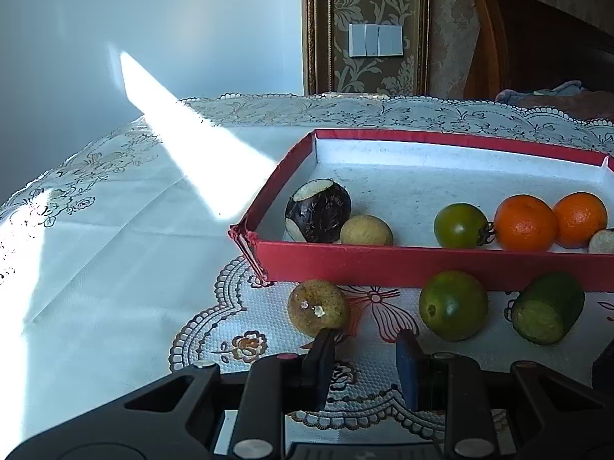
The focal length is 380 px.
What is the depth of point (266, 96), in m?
0.64
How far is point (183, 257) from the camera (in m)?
0.23
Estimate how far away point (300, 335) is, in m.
0.18
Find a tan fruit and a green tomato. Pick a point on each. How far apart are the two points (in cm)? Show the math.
Tan fruit: at (317, 304), depth ≈ 16.9 cm
Green tomato: at (459, 225), depth ≈ 22.0 cm
Offset across the image ≈ 8.7 cm
Depth offset = 22.0 - 16.9 = 5.1 cm
Distance = √(offset across the image² + depth offset²) = √(8.7² + 5.1²) = 10.1 cm
